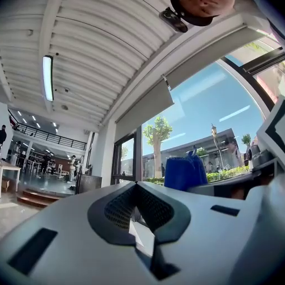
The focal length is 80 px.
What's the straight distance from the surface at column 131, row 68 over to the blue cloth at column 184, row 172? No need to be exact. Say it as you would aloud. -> Six feet.
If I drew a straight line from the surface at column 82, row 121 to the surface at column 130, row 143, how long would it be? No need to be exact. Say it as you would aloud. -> Eight feet.
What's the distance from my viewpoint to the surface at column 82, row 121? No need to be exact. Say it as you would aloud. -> Nine feet.
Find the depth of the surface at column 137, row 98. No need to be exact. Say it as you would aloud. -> Six feet.
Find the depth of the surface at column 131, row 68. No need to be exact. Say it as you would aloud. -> Four feet.
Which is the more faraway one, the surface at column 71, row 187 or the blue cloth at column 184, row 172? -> The surface at column 71, row 187.
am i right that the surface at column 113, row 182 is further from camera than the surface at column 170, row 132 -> Yes.
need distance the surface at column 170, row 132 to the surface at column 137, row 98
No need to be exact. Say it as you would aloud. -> Four feet.
